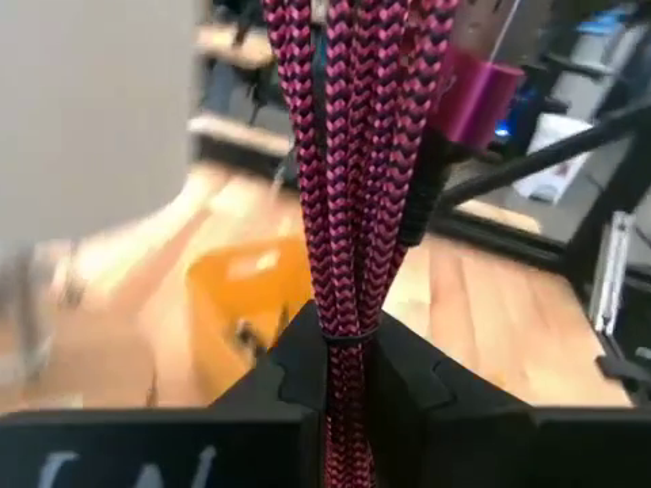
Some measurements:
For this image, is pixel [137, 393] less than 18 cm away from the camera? No
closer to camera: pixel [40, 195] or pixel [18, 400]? Closer: pixel [40, 195]
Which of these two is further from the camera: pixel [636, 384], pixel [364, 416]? I think pixel [636, 384].
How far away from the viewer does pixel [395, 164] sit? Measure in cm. About 7.6 cm.
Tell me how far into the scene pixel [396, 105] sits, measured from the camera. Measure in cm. 7.3 cm, roughly.
